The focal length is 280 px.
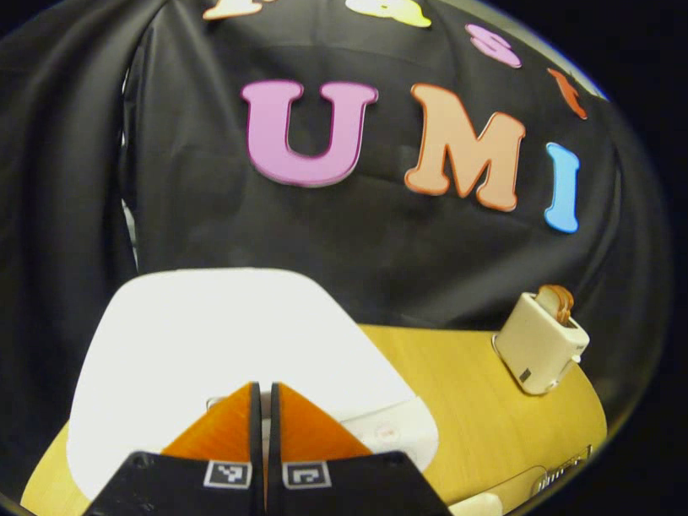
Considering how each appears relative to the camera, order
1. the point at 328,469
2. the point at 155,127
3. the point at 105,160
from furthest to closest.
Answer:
the point at 155,127 → the point at 105,160 → the point at 328,469

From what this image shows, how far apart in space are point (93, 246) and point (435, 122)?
0.844m

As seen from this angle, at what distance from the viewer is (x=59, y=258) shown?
12.36 inches

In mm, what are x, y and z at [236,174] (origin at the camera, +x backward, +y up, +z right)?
(-582, 233, -243)

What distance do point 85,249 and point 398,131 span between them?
0.764 meters

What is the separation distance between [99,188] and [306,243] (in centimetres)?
51.7

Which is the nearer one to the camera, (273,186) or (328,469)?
(328,469)

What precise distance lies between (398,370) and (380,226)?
361mm

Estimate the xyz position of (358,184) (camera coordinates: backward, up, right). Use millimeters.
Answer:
(-603, 189, 40)

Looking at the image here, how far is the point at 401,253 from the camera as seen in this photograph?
2.173 feet

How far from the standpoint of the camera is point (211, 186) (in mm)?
568

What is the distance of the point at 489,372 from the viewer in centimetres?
49.0

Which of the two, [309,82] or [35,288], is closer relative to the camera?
[35,288]

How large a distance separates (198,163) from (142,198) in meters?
0.169

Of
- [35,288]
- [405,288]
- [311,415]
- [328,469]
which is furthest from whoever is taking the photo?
[405,288]

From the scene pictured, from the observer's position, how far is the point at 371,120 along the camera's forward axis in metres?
0.546

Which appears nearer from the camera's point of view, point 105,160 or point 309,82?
point 105,160

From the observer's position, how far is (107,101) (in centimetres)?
33.0

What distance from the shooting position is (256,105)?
526mm

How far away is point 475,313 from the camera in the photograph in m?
0.720

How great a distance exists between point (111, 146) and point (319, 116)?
19.06 inches

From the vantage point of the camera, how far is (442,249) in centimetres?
65.8

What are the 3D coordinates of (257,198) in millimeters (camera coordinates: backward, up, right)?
(-610, 166, -199)
